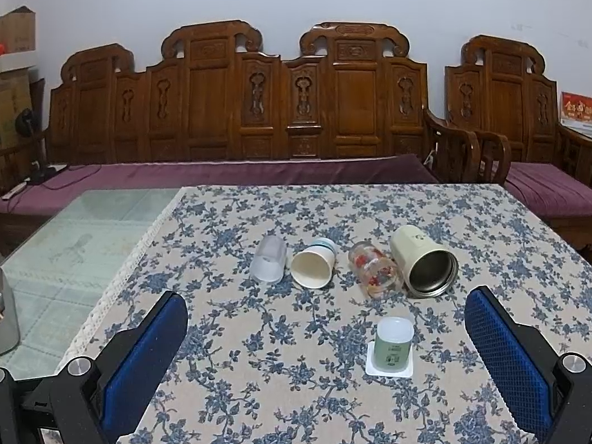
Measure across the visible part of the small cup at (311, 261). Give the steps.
Physical size ≈ 6.8 cm
Edges: (294, 256), (333, 267)
Size in the image = √((333 - 294)² + (267 - 256)²) = 41 px
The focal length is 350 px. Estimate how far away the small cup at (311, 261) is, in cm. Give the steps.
Distance = focal length · physical size / size in the image = 350 · 6.8 / 41 = 58.0 cm
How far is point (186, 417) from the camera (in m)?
0.326
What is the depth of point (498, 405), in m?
0.338
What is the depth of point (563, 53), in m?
1.539
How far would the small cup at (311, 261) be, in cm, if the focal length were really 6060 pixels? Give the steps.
Distance = focal length · physical size / size in the image = 6060 · 6.8 / 41 = 1005.1 cm
